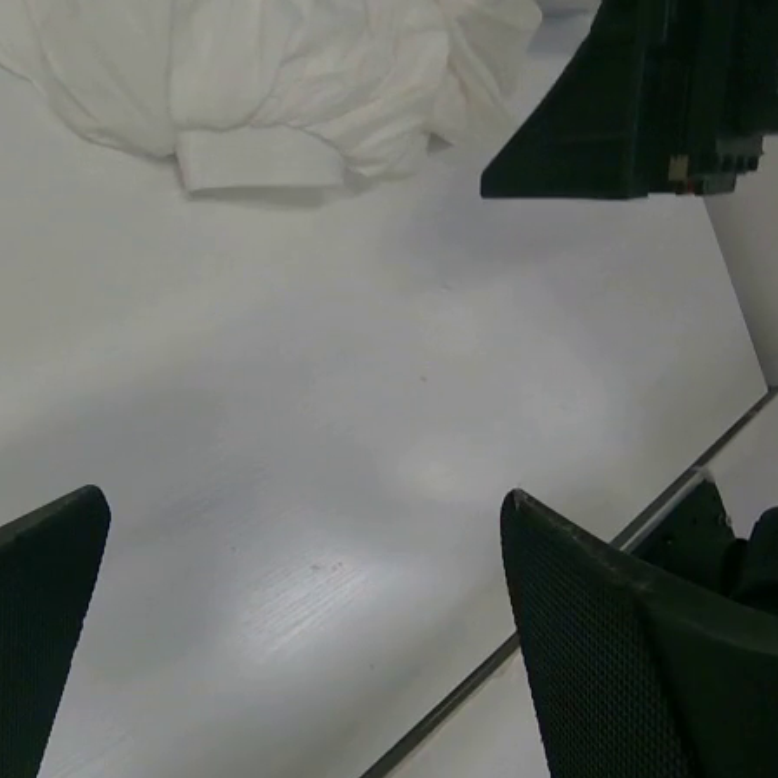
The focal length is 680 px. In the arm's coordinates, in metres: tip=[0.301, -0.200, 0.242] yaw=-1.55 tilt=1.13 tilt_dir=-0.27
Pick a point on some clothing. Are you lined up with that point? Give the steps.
Clothing: pixel (259, 79)
Going straight down, the gripper lands at: (80, 518)
Error right in the picture ≈ 0.055 m
Error up in the picture ≈ 0.218 m
Picture right, in the arm's axes = (cos(yaw), sin(yaw)) = (cos(-1.55), sin(-1.55)) = (0.021, -1.000)
Picture up, in the arm's axes = (-sin(yaw), cos(yaw)) = (1.000, 0.021)
Move = error right × picture right + error up × picture up = 0.055 × (0.021, -1.000) + 0.218 × (1.000, 0.021) = (0.219, -0.050) m
Target = tip + move = (0.301, -0.200) + (0.219, -0.050) = (0.520, -0.250) m
Length of the move = √(0.219² + (-0.050)²) = 0.225 m
Lined up (within 0.02 m)? 0.225 ≥ 0.02, so no
